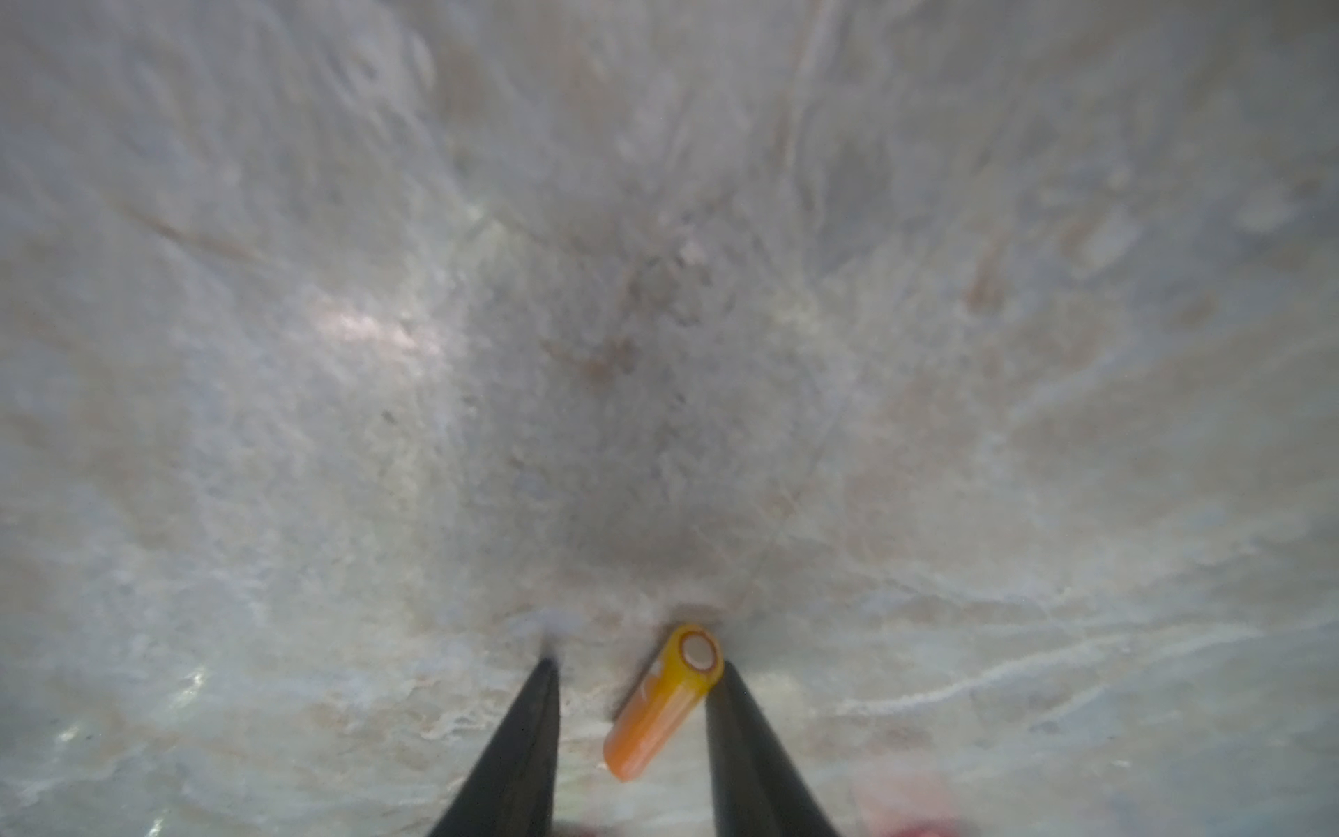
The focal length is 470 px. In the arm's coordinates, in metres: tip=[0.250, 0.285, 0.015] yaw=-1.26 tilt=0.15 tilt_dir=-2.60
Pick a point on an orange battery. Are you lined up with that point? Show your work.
Orange battery: pixel (685, 669)
Spot straight below the gripper: (628, 686)
Gap right in the picture ≈ 0.010 m
Gap up in the picture ≈ 0.012 m
Picture right, in the arm's axes = (cos(yaw), sin(yaw)) = (cos(-1.26), sin(-1.26)) = (0.306, -0.952)
Picture up, in the arm's axes = (-sin(yaw), cos(yaw)) = (0.952, 0.306)
Move = gap right × picture right + gap up × picture up = 0.010 × (0.306, -0.952) + 0.012 × (0.952, 0.306) = (0.014, -0.006) m
Target = tip + move = (0.250, 0.285) + (0.014, -0.006) = (0.264, 0.279) m
Length of the move = √(0.014² + (-0.006)²) = 0.015 m
Lined up (within 0.02 m)? 0.015 < 0.02, so yes
